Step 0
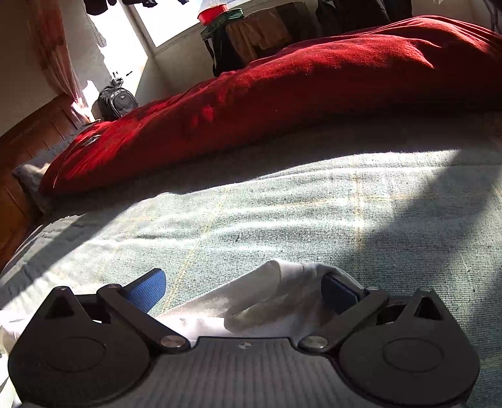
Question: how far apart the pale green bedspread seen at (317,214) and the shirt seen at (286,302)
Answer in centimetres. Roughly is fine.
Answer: 10 cm

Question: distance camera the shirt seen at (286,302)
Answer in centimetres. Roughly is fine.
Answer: 12 cm

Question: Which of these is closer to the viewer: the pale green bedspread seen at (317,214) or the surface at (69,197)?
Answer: The pale green bedspread seen at (317,214)

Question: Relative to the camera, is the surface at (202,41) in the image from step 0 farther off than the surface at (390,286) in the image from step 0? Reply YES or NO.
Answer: YES

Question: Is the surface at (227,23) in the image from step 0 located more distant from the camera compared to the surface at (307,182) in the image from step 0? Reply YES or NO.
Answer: YES

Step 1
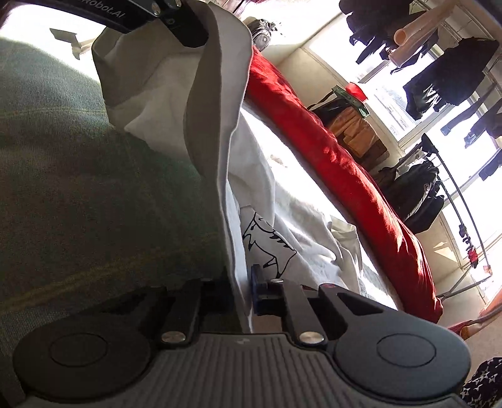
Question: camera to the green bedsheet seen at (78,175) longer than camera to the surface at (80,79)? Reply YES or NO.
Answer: NO

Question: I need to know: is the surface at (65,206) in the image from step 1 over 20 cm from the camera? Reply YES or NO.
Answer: NO

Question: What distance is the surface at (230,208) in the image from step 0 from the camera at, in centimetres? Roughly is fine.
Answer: 27 cm

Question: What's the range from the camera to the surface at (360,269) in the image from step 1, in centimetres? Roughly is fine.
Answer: 40 cm

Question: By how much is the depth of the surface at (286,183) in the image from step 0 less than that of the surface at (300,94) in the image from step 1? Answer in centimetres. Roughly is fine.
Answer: 196 cm

